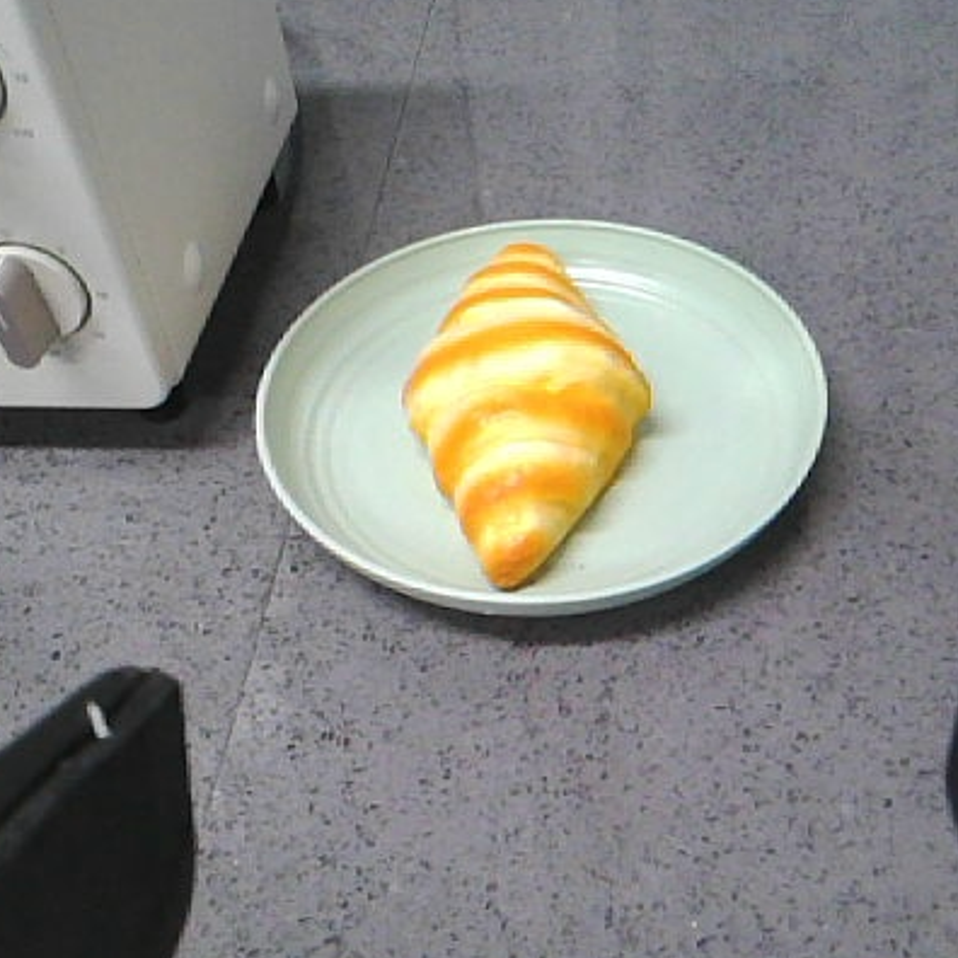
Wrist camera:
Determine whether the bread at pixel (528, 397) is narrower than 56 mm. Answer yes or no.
no
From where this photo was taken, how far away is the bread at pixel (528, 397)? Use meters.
I'd estimate 0.383 m.
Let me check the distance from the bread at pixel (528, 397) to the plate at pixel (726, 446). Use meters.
Roughly 0.079 m.
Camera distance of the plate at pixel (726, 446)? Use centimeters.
41.7 cm.
